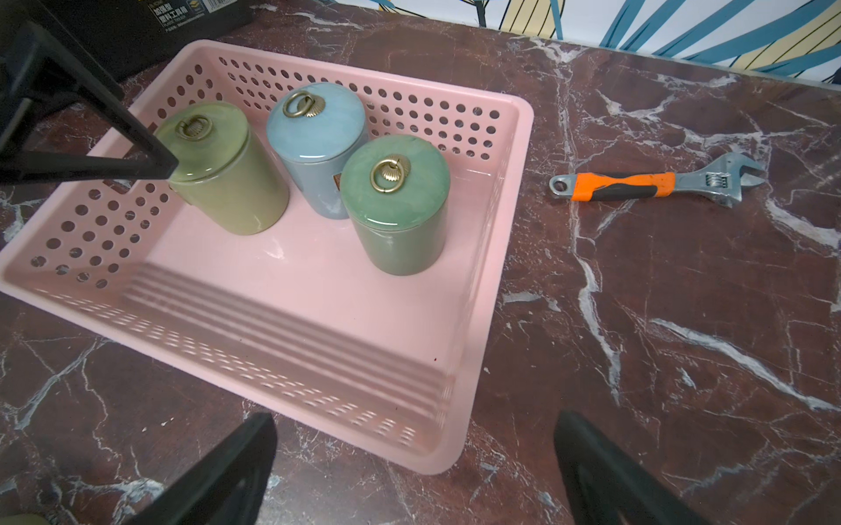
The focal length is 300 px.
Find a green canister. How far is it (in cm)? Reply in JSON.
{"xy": [395, 176], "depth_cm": 20.0}
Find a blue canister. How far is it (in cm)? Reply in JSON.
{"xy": [316, 130], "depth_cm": 22.5}
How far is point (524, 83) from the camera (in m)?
0.36
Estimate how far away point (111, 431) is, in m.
0.24
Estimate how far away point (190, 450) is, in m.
0.23
